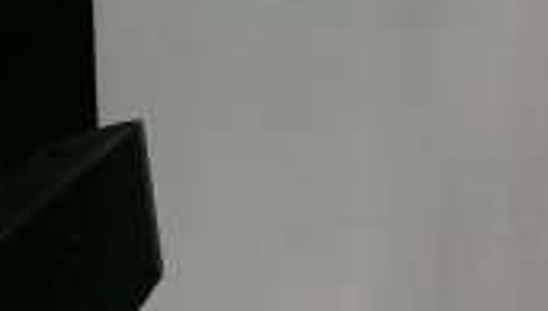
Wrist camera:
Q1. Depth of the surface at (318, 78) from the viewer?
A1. Approx. 23.3 centimetres

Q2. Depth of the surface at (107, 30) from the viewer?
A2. Approx. 24.3 centimetres

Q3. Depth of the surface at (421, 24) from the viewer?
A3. Approx. 22.3 centimetres

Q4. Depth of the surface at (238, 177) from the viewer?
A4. Approx. 24.4 centimetres

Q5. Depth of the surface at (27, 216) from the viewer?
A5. Approx. 7.5 centimetres

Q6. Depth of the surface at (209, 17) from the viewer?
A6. Approx. 23.6 centimetres

